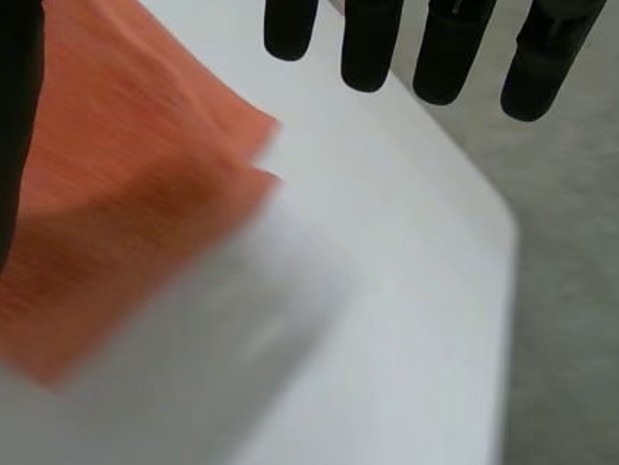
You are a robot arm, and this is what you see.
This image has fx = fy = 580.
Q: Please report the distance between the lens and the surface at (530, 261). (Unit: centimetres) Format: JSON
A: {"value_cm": 67.3}
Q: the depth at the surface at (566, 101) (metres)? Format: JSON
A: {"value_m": 0.605}
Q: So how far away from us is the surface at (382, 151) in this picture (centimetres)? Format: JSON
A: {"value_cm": 45.4}
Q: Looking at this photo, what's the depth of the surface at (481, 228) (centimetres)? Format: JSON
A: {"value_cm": 54.7}
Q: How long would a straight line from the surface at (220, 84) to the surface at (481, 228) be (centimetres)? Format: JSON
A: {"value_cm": 31.4}
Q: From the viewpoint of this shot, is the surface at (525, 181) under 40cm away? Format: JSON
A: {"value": false}
